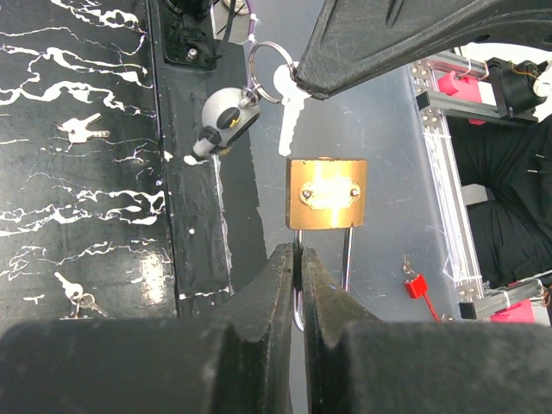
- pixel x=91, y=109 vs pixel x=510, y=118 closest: pixel x=91, y=109
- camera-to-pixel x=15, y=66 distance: 40.7 cm
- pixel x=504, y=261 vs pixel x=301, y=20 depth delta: 23.9 cm
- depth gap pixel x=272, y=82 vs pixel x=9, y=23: 15.5 cm
